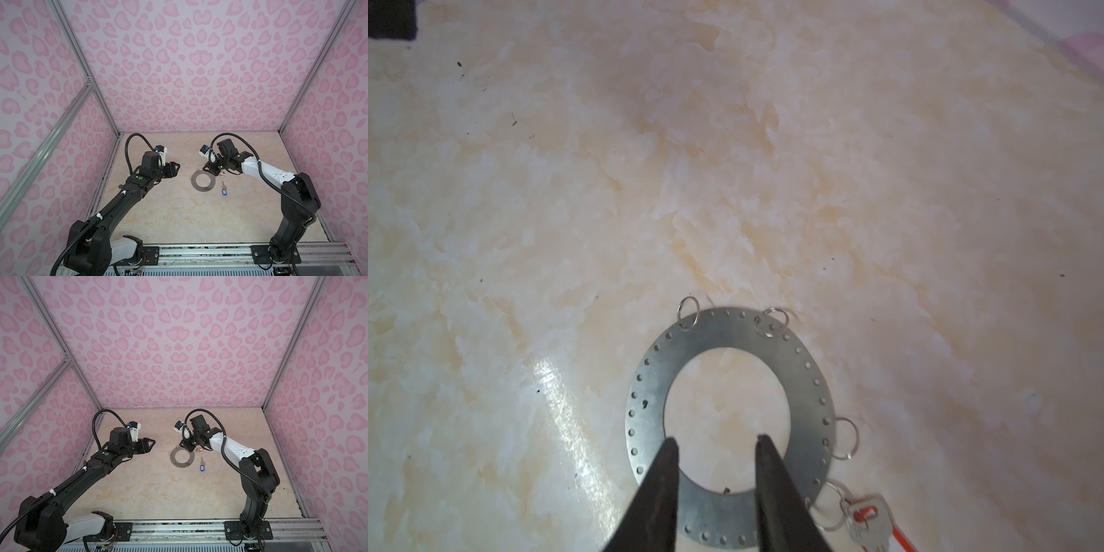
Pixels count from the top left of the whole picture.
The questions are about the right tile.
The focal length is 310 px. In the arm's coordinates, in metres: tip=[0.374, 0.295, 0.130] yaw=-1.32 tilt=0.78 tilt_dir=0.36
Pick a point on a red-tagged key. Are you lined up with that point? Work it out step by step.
Red-tagged key: at (870, 521)
Spot straight below the gripper: (733, 413)
Error right in the image ≈ 0.080 m
Error up in the image ≈ -0.058 m
Image right, in the arm's axes = (cos(yaw), sin(yaw)) = (cos(-1.32), sin(-1.32)) = (0.248, -0.969)
Image up, in the arm's axes = (-sin(yaw), cos(yaw)) = (0.969, 0.248)
Move = error right × image right + error up × image up = 0.080 × (0.248, -0.969) + (-0.058) × (0.969, 0.248) = (-0.036, -0.092) m
Target = tip + move = (0.374, 0.295) + (-0.036, -0.092) = (0.338, 0.203) m
Distance to move = √((-0.036)² + (-0.092)²) = 0.099 m
Lined up (within 0.02 m)? 0.099 ≥ 0.02, so no
